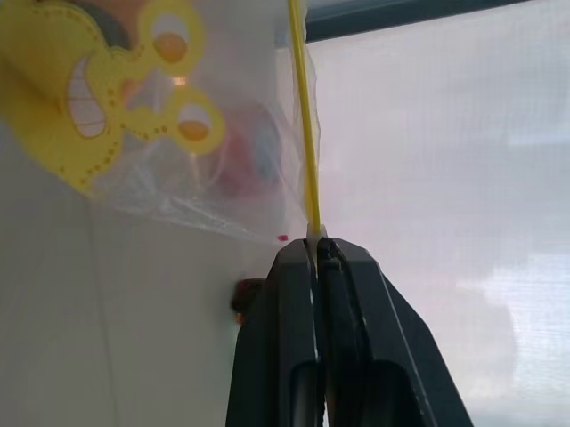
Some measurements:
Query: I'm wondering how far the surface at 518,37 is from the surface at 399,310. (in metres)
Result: 0.849 m
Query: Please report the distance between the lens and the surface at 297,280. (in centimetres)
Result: 7.2 cm
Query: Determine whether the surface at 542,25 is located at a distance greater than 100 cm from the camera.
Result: no
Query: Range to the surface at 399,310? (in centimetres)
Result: 6.7 cm
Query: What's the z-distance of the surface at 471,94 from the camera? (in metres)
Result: 0.728 m
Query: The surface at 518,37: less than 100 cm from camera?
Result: yes
